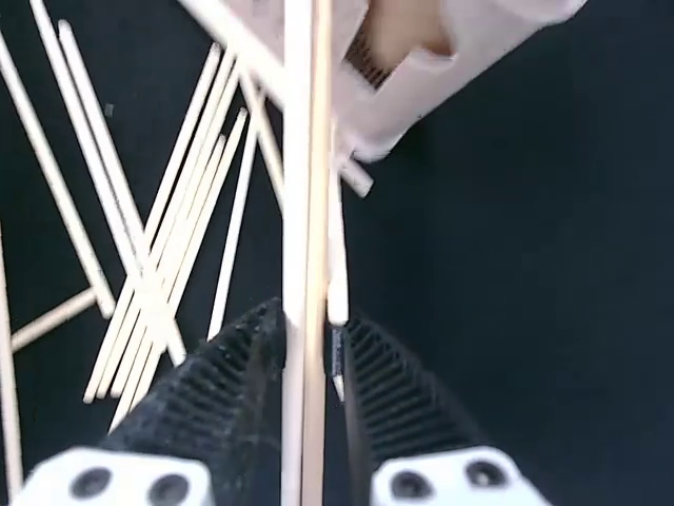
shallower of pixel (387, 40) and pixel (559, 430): Pixel (387, 40).
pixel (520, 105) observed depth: 29.9 centimetres.
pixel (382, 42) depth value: 18.9 centimetres.
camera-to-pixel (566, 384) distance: 30.0 centimetres.
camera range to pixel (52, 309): 24.4 centimetres.
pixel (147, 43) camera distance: 25.6 centimetres.
